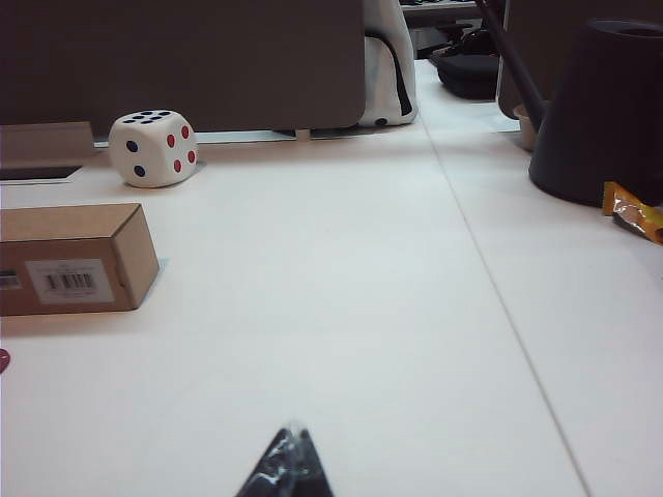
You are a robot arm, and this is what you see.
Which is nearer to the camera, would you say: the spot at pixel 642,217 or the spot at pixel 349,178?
spot at pixel 642,217
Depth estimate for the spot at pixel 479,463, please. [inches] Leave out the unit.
9.8
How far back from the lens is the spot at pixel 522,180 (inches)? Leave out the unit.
22.3
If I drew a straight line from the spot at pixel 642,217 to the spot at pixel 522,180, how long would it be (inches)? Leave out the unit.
5.9
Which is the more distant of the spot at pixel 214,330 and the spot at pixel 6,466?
spot at pixel 214,330
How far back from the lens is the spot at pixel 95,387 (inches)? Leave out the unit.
12.2
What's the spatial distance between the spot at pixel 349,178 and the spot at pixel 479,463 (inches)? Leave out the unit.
16.2
